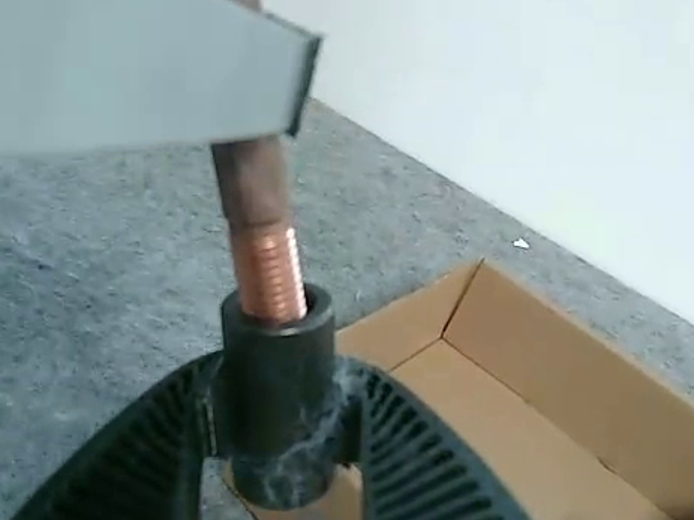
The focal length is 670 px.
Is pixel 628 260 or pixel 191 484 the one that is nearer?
pixel 191 484

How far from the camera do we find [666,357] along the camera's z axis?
1.313ft

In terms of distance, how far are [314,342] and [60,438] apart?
174 mm

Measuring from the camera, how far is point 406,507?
89 millimetres

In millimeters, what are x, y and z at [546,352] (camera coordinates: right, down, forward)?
(90, 42, 313)

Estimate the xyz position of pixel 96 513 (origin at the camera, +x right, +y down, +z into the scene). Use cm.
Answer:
(-3.1, 3.1, 8.4)

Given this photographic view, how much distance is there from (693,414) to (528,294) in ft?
0.260

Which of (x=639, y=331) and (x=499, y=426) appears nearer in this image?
(x=499, y=426)

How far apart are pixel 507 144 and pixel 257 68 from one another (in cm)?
42.5

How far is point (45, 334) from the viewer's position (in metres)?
0.275

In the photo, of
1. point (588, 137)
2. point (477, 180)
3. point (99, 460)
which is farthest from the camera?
point (477, 180)

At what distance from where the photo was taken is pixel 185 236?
356 millimetres

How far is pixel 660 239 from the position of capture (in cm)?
44.1

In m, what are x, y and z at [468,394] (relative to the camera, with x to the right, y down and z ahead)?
(0.056, 0.063, 0.320)

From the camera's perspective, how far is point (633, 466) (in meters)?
0.302

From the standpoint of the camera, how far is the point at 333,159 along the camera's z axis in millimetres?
485

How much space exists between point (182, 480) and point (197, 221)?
0.954 ft

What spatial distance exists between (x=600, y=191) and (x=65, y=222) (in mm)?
332

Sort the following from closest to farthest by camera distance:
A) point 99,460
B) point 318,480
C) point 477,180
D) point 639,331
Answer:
point 99,460 < point 318,480 < point 639,331 < point 477,180

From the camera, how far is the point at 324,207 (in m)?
0.426

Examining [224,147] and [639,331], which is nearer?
[224,147]

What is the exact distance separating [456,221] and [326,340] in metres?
0.369

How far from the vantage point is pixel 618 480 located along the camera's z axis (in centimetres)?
30.5
